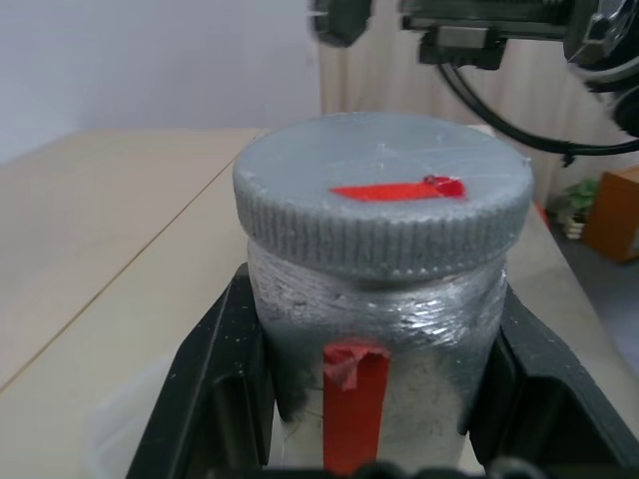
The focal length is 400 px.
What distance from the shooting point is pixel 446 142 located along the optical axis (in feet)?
0.223

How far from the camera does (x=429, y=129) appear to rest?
0.238ft

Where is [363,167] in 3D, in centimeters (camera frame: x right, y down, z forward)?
(0.7, -1.2, 6.1)

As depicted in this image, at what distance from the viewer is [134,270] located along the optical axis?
1.185 feet

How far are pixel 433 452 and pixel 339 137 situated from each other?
59mm

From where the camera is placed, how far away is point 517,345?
2.46 inches

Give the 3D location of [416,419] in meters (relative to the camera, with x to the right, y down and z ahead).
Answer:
(0.015, 0.029, 0.063)

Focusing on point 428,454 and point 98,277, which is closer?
point 428,454

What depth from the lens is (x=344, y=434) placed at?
0.065m

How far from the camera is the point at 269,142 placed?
0.069 meters

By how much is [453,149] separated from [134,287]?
336mm

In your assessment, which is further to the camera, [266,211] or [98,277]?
[98,277]

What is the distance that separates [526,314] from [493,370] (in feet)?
0.039

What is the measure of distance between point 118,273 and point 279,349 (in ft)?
1.138

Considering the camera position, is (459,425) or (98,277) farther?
(98,277)

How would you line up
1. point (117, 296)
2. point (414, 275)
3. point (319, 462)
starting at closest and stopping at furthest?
point (414, 275)
point (319, 462)
point (117, 296)

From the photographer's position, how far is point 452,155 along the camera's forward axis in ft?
0.210

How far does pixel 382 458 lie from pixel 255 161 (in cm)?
5.4

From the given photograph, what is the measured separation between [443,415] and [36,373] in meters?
0.301

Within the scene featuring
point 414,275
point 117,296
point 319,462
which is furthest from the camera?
point 117,296

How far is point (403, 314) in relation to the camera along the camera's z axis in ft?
0.179

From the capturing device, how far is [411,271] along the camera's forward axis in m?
0.052

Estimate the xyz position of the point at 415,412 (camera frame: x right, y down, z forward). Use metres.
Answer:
(0.015, 0.028, 0.062)
